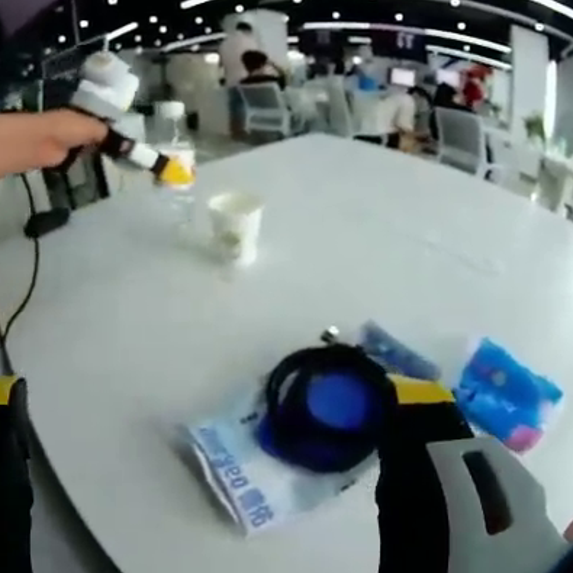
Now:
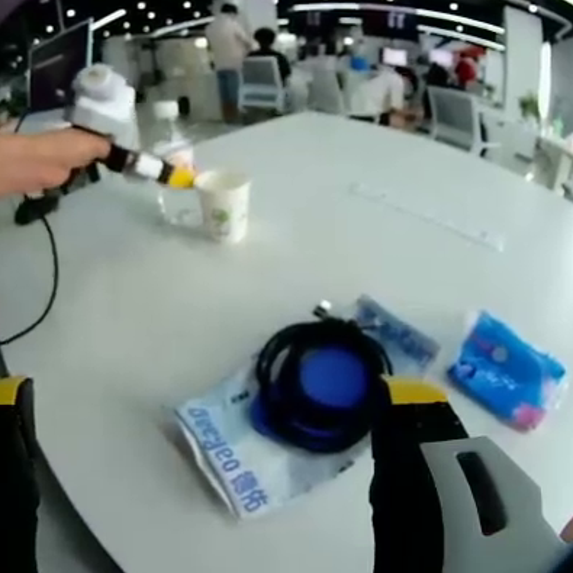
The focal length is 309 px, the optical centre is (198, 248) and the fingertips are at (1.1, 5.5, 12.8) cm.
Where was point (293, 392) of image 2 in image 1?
[300, 414]
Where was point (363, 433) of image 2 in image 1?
[367, 453]
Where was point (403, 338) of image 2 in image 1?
[406, 363]
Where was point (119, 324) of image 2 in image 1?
[130, 341]
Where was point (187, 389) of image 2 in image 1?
[198, 408]
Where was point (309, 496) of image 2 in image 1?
[314, 513]
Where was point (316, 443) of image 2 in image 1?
[322, 463]
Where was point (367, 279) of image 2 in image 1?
[371, 304]
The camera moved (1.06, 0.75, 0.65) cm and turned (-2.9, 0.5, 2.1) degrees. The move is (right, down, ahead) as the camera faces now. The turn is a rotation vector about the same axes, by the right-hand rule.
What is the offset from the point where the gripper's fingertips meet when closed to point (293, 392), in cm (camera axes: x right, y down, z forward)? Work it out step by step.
In image 1: (300, 414)
Lens distortion: too large to triangulate
Depth by eye ≈ 20.4 cm
Right of the camera ≈ 7.1 cm
Down from the camera ≈ 10.7 cm
Offset = (right, down, depth) − fingertips = (7.1, 10.7, 20.4) − (1.1, 5.5, 12.8) = (6.0, 5.2, 7.6) cm
Between the fingers? no
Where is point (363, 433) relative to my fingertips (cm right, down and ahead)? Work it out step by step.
In image 1: (367, 453)
Lens distortion: too large to triangulate
Depth by eye ≈ 16.8 cm
Right of the camera ≈ 11.8 cm
Down from the camera ≈ 13.2 cm
Offset = (right, down, depth) − fingertips = (11.8, 13.2, 16.8) − (1.1, 5.5, 12.8) = (10.7, 7.7, 4.0) cm
Between the fingers? no
